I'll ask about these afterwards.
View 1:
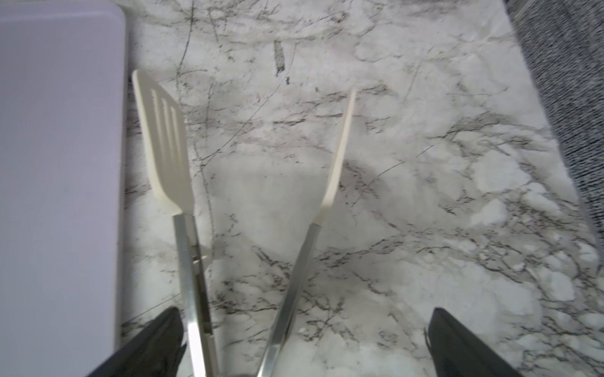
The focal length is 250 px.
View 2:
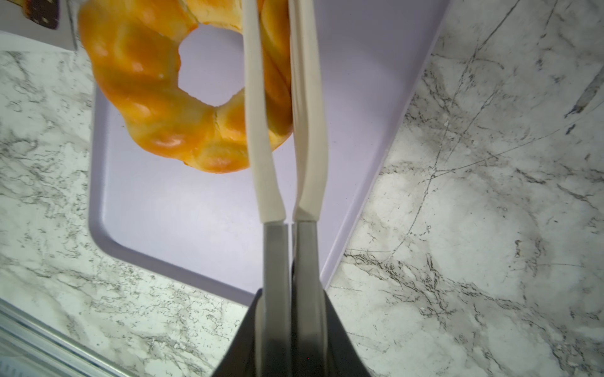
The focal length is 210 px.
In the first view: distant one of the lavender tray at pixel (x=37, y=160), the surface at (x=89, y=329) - the lavender tray at pixel (x=37, y=160)
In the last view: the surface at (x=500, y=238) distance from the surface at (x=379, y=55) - 21cm
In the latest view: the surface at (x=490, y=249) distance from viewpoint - 21cm
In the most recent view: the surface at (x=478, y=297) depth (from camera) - 23cm
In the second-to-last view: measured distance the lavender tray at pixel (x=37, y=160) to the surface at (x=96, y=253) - 9cm
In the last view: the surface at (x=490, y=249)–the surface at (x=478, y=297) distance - 5cm
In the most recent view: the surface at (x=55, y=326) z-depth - 29cm
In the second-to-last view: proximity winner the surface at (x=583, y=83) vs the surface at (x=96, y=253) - the surface at (x=96, y=253)
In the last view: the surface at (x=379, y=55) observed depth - 18cm
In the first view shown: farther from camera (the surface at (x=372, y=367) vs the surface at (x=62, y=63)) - the surface at (x=62, y=63)
